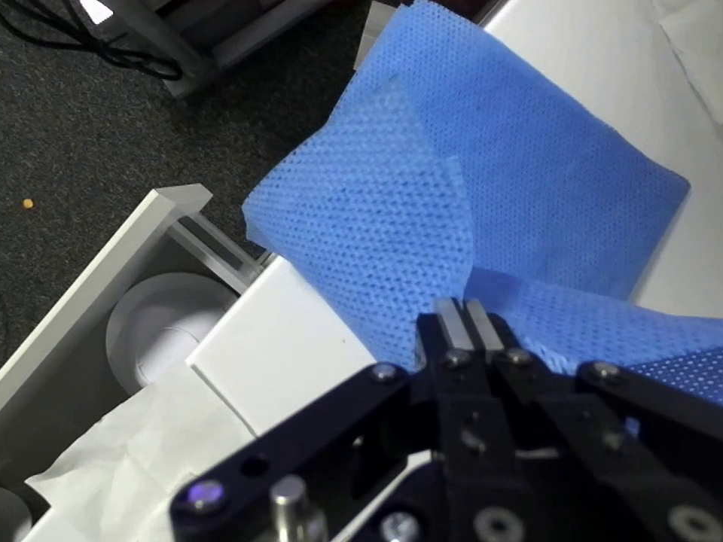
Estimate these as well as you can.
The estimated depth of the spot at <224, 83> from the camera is 1189 millimeters.
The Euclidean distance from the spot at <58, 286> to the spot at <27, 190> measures 237 millimeters.
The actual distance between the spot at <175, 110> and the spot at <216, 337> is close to 978 millimeters.
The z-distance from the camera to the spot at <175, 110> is 1192 millimeters.
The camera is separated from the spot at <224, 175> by 1228 millimeters.
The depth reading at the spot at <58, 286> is 1254 millimeters.
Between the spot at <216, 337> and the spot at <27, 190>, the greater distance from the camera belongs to the spot at <27, 190>.
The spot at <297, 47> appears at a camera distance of 1184 millimeters.
